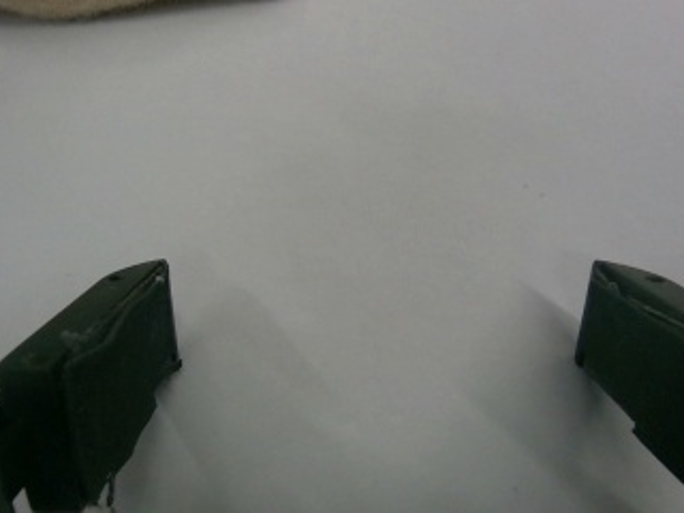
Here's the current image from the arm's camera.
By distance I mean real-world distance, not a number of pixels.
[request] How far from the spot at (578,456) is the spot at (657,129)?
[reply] 0.098 m
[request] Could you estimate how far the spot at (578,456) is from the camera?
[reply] 0.093 m
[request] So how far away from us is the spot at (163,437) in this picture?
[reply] 0.093 m
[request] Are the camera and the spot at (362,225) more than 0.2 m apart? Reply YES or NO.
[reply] NO
